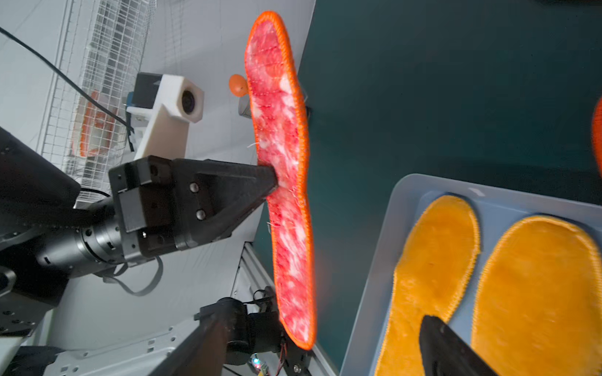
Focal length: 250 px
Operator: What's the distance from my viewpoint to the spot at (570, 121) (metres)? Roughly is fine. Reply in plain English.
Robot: The spot at (570, 121) lies at roughly 0.19 metres from the camera.
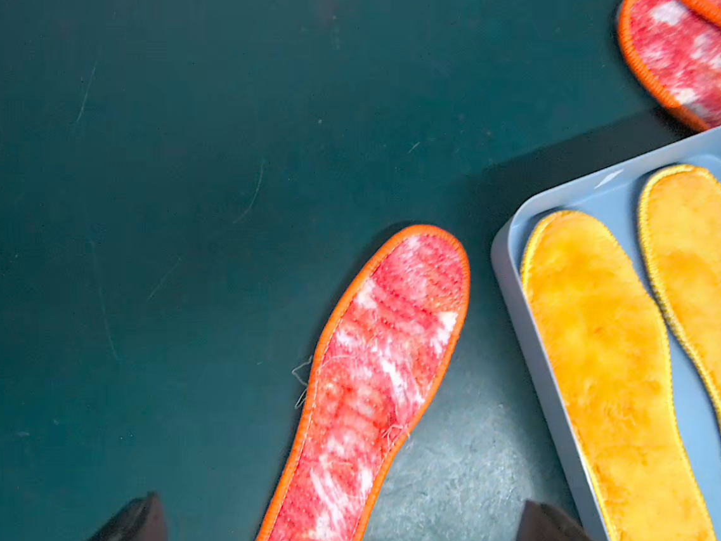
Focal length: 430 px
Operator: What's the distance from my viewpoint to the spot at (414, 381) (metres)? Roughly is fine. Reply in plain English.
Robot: The spot at (414, 381) lies at roughly 0.24 metres from the camera.
